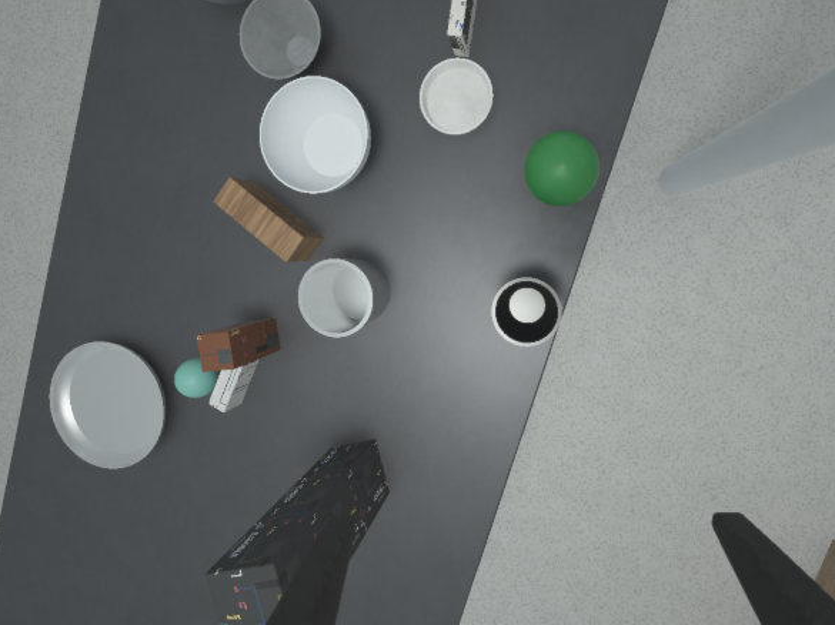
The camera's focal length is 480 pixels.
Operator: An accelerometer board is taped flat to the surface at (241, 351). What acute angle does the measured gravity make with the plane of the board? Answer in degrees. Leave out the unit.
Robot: 0
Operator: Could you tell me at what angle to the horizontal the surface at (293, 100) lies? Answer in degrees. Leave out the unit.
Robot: 70
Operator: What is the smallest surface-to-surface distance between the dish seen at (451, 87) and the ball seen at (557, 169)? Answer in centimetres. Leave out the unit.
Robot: 5.7
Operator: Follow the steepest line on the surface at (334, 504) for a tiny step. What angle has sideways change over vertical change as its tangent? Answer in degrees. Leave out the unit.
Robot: 0
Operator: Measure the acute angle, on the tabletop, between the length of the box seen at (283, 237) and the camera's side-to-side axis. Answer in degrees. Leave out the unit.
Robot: 38
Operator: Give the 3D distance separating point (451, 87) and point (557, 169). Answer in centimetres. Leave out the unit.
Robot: 15.0
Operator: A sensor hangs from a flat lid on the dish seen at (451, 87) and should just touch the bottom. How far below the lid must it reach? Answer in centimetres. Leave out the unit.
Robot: 1.1
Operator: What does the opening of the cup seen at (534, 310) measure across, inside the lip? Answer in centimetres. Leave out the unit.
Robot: 5.7
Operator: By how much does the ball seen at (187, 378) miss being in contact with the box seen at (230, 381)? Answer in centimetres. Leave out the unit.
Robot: 0.6
